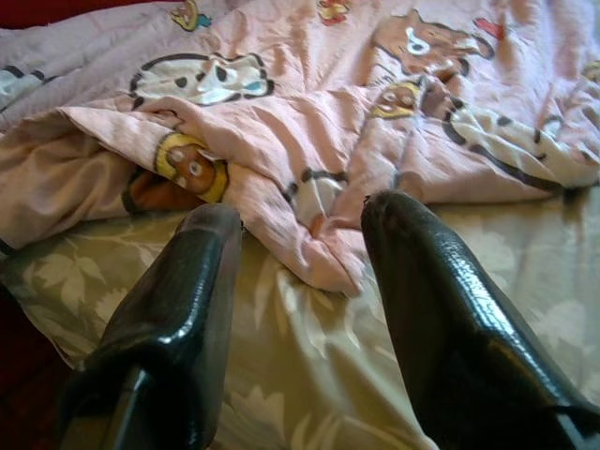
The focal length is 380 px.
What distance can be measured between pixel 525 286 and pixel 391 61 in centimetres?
36.9

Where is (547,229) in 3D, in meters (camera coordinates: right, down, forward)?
(0.230, 0.006, 0.339)

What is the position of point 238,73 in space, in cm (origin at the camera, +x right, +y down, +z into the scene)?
(-8.1, -21.0, 52.9)

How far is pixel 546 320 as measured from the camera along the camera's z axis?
0.915ft

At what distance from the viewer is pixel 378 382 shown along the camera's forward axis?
256 millimetres

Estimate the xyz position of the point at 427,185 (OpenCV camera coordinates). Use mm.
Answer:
(120, -34, 344)

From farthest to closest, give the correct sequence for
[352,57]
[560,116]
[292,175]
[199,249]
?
1. [352,57]
2. [560,116]
3. [292,175]
4. [199,249]

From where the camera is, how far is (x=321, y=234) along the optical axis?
1.030ft

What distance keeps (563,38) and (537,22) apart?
2.37 inches

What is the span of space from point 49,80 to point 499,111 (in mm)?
559

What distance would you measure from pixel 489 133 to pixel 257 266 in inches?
10.81

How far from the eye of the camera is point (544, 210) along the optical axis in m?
0.354

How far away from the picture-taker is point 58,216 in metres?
0.342

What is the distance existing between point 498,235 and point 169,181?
0.994 ft

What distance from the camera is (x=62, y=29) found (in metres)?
0.531

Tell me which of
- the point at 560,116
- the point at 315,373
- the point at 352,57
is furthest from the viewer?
the point at 352,57

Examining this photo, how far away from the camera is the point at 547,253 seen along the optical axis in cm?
32.1

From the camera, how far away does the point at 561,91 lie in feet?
1.526

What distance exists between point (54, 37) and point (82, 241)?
0.341 metres

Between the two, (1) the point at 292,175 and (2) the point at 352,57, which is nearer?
(1) the point at 292,175

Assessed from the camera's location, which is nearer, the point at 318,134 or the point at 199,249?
the point at 199,249

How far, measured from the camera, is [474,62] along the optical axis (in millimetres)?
541
